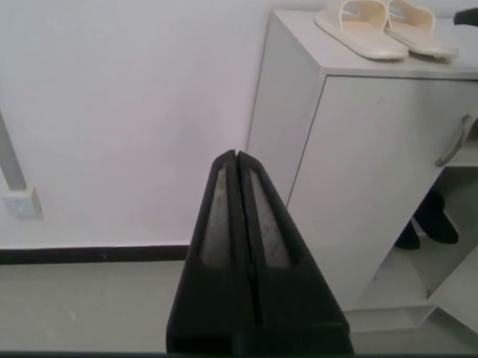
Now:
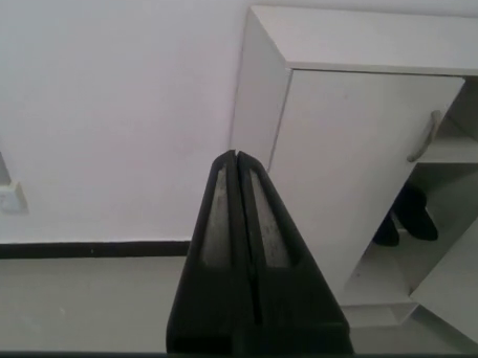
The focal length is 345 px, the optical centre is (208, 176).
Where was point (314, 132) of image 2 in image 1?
[345, 138]
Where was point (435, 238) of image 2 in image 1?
[455, 241]
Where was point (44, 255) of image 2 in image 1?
[58, 260]
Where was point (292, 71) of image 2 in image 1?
[326, 77]
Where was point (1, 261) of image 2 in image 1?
[14, 266]
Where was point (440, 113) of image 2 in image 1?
[471, 118]
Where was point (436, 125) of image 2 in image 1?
[467, 129]
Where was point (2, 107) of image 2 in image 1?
[20, 112]
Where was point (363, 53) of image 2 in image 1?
[395, 58]
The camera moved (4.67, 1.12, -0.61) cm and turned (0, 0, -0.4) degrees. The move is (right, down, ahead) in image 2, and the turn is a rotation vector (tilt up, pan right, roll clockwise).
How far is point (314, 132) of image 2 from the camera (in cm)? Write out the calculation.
Same point in image 1: (345, 138)
Lens distortion: small
With the camera's turn undone = (345, 138) rotated by (0, 0, 0.4) degrees = (345, 139)
Disparity in x = 345 - 314 = 31 px
Pixels from centre = 345 - 208 = 137 px
Depth = (focal length * move right - pixels from centre * move ahead) / disparity = (345 * 4.67 - 137 * (-0.61)) / 31 = (1611.15 - (-83.57)) / 31 = 1694.72 / 31 = 54.7 cm
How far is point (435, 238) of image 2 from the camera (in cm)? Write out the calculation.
Same point in image 1: (455, 241)
Lens distortion: small
With the camera's turn undone = (455, 241) rotated by (0, 0, 0.4) degrees = (455, 243)
Disparity in x = 455 - 435 = 20 px
Pixels from centre = 455 - 208 = 247 px
Depth = (focal length * move right - pixels from centre * move ahead) / disparity = (345 * 4.67 - 247 * (-0.61)) / 20 = (1611.15 - (-150.67)) / 20 = 1761.82 / 20 = 88.1 cm
